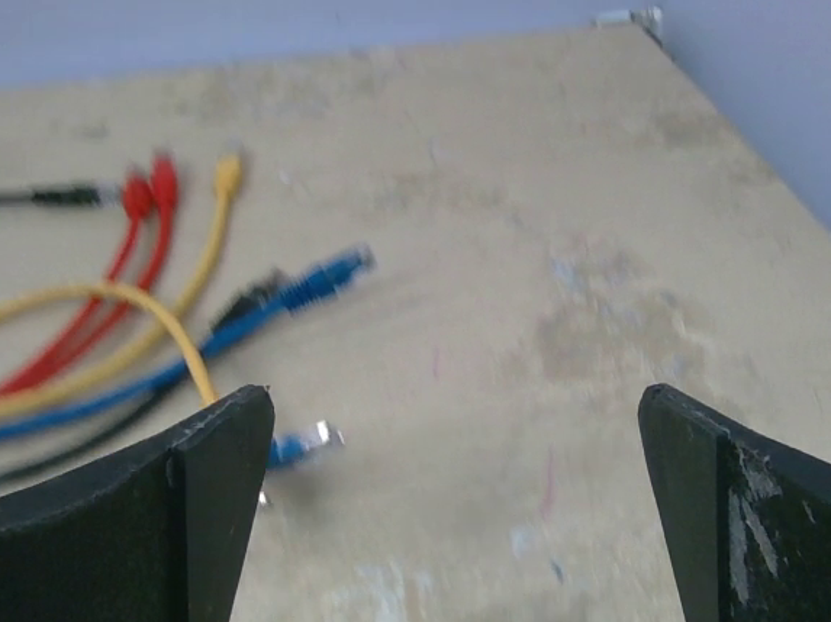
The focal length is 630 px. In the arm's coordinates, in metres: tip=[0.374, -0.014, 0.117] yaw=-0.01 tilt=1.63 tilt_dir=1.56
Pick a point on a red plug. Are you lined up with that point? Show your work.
Red plug: at (163, 163)
Going straight down, the gripper lands at: (461, 615)
Offset right in the image ≈ -0.168 m
Offset up in the image ≈ 0.234 m
Image right, in the arm's axes = (cos(yaw), sin(yaw)) = (cos(-0.01), sin(-0.01)) = (1.000, -0.010)
Image up, in the arm's axes = (-sin(yaw), cos(yaw)) = (0.010, 1.000)
Move = offset right × image right + offset up × image up = -0.168 × (1.000, -0.010) + 0.234 × (0.010, 1.000) = (-0.166, 0.236) m
Target = tip + move = (0.374, -0.014) + (-0.166, 0.236) = (0.208, 0.222) m
Distance to move = √((-0.166)² + 0.236²) = 0.289 m
Lined up (within 0.02 m)? 0.289 ≥ 0.02, so no
